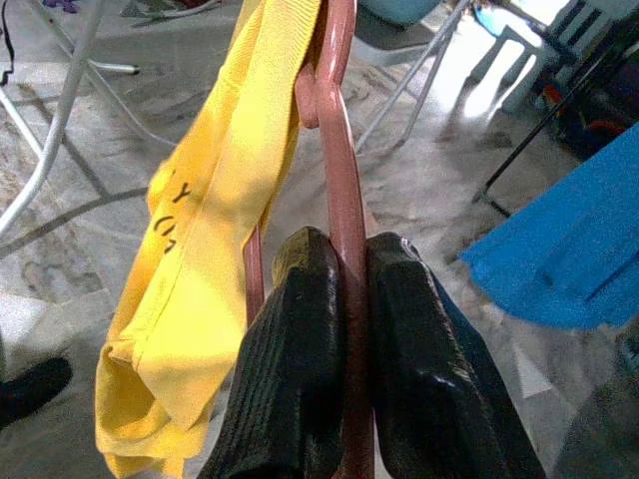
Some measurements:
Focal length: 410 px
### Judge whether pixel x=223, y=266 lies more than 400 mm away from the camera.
no

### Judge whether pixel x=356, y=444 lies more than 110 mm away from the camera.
no

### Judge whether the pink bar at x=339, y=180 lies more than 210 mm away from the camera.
no

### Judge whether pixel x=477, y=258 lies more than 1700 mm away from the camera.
no

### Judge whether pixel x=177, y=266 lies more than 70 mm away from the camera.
yes

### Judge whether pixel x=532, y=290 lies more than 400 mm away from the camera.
yes

